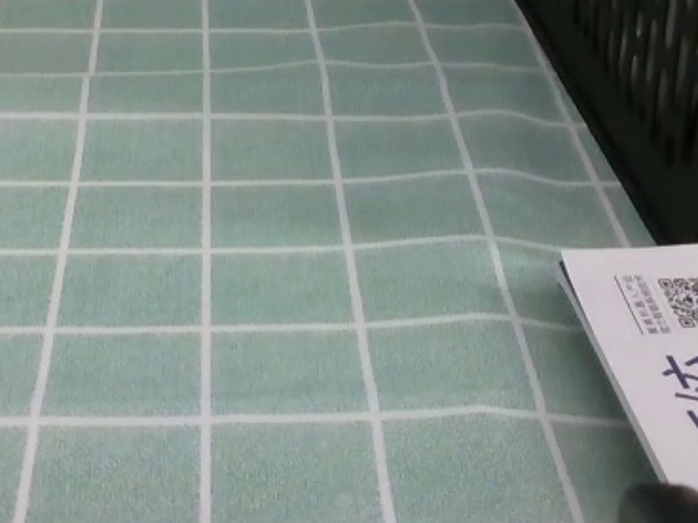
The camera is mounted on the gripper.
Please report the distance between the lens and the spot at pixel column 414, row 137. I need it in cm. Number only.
46.8
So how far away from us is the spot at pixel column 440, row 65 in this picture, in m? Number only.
0.518
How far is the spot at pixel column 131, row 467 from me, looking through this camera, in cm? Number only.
32.3
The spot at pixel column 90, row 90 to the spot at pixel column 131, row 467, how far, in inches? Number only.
8.5
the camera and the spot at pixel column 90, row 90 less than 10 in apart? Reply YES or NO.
NO
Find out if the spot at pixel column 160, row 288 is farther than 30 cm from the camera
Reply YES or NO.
YES
